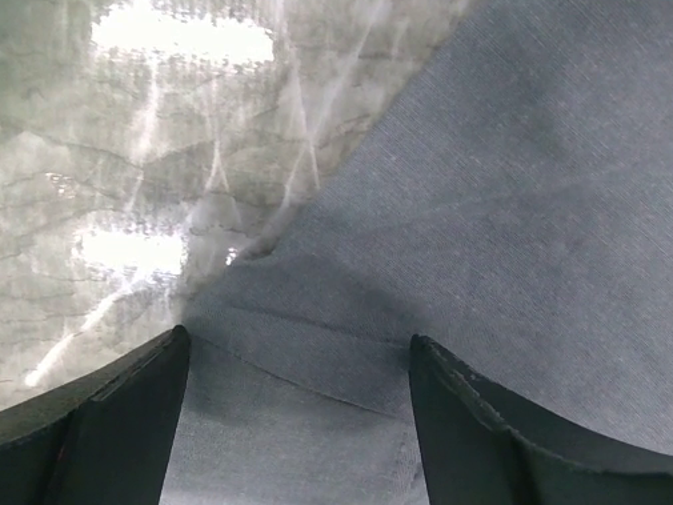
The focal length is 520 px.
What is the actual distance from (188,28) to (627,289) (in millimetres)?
135

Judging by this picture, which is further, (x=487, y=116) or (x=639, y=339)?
(x=639, y=339)

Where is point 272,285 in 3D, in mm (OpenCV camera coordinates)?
(-18, 9, 146)

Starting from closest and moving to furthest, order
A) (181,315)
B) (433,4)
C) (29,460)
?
(29,460)
(433,4)
(181,315)

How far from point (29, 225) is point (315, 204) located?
0.078 metres

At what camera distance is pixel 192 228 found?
0.140 m

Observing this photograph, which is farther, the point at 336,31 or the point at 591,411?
the point at 591,411

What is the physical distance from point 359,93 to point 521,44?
4.0 cm

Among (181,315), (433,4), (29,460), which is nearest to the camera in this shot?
(29,460)

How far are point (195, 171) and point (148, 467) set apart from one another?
7.3 centimetres

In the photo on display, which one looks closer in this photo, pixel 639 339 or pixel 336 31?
pixel 336 31

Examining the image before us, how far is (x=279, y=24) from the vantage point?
0.124 meters

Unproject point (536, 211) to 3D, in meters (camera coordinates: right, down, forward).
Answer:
(0.053, -0.011, 0.140)

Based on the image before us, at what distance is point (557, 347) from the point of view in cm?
15.4

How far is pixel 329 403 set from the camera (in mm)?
157

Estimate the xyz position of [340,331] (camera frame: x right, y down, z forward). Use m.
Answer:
(0.001, 0.023, 0.150)

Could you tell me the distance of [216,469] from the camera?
16.2cm

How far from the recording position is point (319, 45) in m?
0.126

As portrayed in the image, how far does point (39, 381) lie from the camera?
0.155m

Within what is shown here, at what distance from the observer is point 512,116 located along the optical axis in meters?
0.132

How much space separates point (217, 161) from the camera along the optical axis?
13.4 cm

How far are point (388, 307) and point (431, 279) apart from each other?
1.4 centimetres

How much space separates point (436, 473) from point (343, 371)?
0.045 m
